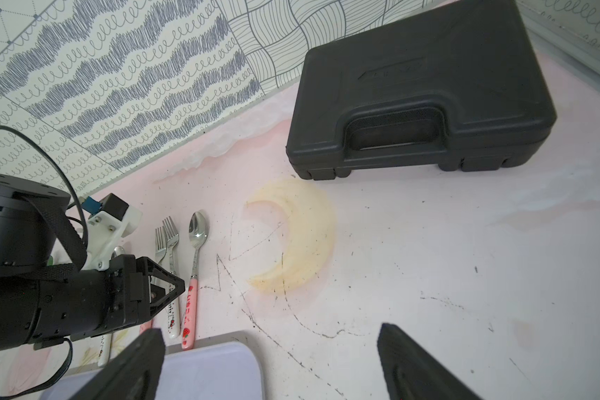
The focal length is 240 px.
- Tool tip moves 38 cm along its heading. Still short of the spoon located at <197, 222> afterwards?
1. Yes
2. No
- 2. No
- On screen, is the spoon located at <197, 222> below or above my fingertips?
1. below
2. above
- 2. above
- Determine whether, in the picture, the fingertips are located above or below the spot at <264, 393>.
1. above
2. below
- 1. above
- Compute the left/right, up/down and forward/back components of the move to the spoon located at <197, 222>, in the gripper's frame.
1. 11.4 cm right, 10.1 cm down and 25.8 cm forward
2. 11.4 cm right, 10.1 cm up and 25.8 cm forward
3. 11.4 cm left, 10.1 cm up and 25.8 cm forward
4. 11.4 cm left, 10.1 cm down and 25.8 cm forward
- 4. 11.4 cm left, 10.1 cm down and 25.8 cm forward
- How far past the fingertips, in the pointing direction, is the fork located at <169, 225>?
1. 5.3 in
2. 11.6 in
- 2. 11.6 in
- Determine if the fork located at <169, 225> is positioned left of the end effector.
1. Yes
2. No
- 1. Yes
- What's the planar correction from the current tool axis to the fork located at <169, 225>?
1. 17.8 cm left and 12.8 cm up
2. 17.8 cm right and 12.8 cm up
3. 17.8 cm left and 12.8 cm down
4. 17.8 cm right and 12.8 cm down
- 3. 17.8 cm left and 12.8 cm down
